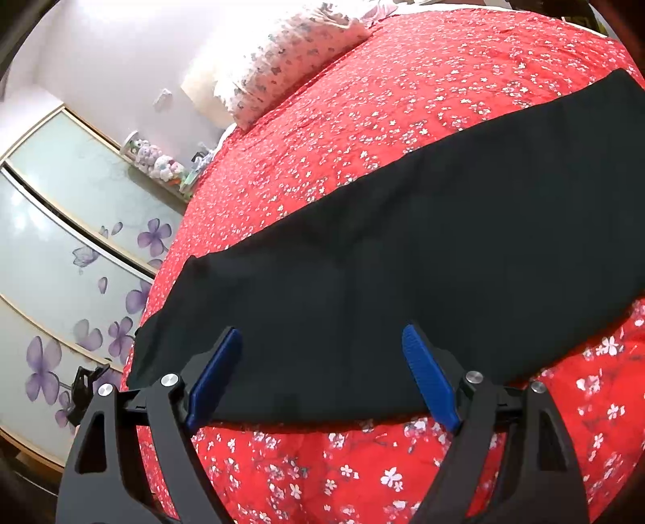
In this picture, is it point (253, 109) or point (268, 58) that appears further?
point (253, 109)

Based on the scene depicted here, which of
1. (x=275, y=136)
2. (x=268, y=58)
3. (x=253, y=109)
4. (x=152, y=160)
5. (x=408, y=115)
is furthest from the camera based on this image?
(x=152, y=160)

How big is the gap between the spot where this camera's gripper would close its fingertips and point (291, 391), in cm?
5.8

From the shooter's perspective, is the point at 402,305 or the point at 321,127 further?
the point at 321,127

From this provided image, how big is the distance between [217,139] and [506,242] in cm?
208.3

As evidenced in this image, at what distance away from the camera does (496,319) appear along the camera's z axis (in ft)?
0.32

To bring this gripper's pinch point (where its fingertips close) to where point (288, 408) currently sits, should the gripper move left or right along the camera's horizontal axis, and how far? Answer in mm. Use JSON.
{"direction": "left", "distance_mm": 23}

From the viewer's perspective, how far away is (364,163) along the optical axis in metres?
0.25

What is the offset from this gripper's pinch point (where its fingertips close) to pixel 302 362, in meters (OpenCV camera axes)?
(-0.015, 0.032, 0.030)

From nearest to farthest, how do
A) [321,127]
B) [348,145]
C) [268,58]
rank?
[348,145] < [321,127] < [268,58]

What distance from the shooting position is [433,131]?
0.20 metres

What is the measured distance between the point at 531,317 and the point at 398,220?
111 mm

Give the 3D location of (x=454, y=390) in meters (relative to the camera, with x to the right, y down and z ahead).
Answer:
(0.041, 0.040, 0.062)

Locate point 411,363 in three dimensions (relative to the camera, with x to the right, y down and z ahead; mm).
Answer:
(38, 43, 93)

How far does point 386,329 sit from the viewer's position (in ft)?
0.44

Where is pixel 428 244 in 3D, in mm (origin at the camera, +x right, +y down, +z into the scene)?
(66, -11, 144)

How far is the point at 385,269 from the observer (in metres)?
0.16

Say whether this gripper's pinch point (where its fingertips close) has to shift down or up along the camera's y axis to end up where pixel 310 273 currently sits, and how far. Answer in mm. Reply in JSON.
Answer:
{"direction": "up", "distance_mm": 26}

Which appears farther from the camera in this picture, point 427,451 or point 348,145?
point 348,145

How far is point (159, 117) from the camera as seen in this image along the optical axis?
4.817 ft

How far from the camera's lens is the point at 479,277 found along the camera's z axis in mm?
113

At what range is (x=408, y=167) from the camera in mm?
184

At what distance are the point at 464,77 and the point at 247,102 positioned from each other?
0.93 m

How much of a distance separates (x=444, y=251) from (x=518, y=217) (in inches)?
2.06

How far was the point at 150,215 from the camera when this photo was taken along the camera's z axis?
1753mm

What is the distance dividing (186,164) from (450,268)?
2.30 m

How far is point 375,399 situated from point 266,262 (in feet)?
0.58
